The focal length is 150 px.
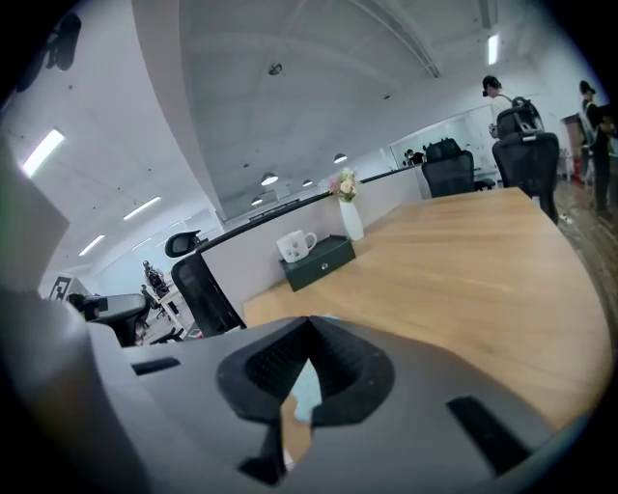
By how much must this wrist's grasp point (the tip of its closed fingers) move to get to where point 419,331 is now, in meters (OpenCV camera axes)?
(0.176, 0.083, 0.062)

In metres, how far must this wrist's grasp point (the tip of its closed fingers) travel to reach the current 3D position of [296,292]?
0.343

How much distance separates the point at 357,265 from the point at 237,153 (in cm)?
477.8

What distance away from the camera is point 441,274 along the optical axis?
0.241 m

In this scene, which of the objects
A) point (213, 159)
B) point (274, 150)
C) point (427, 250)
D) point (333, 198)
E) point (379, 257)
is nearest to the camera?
point (427, 250)

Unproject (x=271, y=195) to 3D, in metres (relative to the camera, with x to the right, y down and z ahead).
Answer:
(-1.861, -2.373, 6.901)

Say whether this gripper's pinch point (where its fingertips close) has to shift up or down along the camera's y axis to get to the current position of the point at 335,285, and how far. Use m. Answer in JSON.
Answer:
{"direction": "down", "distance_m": 0.065}

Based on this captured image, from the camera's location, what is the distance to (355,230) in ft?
2.078

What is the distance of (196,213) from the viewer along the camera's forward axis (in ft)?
13.043

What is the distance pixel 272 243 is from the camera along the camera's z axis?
1.793 feet

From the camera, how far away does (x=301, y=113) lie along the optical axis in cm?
296.6

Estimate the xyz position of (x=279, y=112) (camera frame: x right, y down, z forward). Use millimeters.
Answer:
(-709, -3136, 2733)

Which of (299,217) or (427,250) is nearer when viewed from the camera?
(427,250)

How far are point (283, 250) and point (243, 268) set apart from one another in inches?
6.62

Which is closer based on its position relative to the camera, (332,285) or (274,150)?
(332,285)

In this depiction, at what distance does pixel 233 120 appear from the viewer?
2.392 m

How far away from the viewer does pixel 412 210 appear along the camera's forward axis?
71.2 cm

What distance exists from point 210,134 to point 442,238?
13.794ft

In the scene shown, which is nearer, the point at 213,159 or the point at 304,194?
the point at 213,159

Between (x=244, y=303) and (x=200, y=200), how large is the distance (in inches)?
197.92

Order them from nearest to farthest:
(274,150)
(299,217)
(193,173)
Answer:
1. (299,217)
2. (193,173)
3. (274,150)

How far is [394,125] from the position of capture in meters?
3.768

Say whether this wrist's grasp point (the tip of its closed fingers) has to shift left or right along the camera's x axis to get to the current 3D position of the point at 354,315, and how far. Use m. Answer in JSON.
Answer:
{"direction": "right", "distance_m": 0.098}

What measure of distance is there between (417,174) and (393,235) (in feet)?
3.942

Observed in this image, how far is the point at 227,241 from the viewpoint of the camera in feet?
1.540

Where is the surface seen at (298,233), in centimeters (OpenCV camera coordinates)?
(-3.4, -2.9, 47.9)

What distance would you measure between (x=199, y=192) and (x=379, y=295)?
5.453 metres
